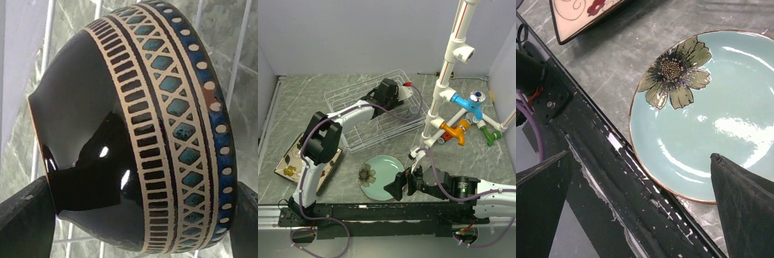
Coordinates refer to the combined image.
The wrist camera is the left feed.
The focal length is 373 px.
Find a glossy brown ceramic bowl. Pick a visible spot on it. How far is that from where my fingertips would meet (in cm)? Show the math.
Where the fingertips would meet: pixel (146, 187), depth: about 14.9 cm
Glossy brown ceramic bowl: pixel (160, 107), depth: about 11.5 cm
Forward = object depth - fingertip depth = 11.5 - 14.9 = -3.4 cm
Right of the fingertips: about 0.6 cm
Down from the fingertips: about -2.9 cm
Straight-line distance = sqrt(forward^2 + right^2 + down^2) = sqrt((-3.4)^2 + 0.6^2 + (-2.9)^2) = 4.5 cm
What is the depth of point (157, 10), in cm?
13.3
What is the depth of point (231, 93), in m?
0.230
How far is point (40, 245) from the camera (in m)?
0.115
